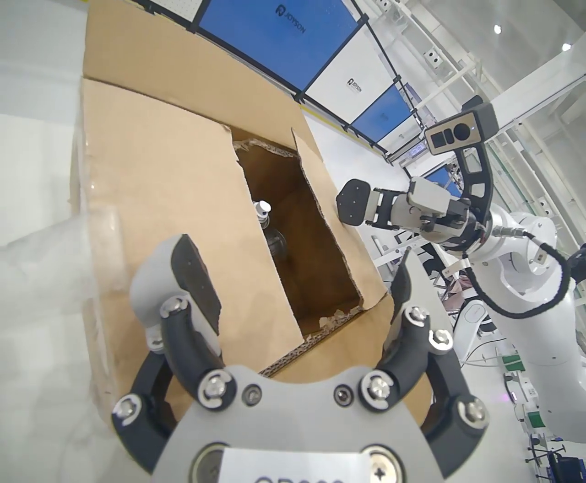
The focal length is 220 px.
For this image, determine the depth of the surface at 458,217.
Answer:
0.21 metres
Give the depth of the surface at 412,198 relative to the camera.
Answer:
0.17 metres
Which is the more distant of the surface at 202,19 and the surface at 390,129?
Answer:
the surface at 390,129
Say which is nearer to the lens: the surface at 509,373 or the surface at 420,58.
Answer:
the surface at 509,373
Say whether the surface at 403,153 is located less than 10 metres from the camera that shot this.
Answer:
yep
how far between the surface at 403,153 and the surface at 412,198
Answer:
6.66 metres
